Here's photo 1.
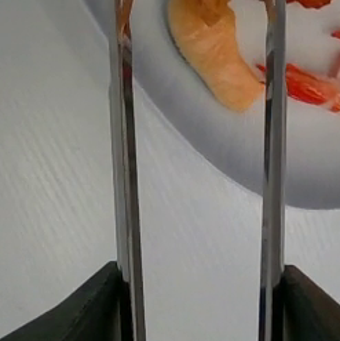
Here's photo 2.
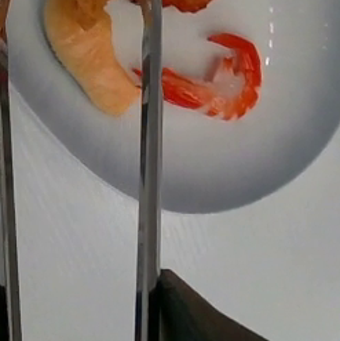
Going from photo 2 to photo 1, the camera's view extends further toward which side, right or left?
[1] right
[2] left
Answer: 2
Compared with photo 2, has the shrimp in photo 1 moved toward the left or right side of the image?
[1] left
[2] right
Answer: 2
